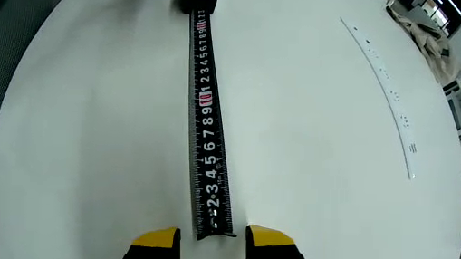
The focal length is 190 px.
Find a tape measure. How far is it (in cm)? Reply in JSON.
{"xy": [209, 183], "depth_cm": 12.6}
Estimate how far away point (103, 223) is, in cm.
12.1
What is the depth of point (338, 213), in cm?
13.6
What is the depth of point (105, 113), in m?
0.151
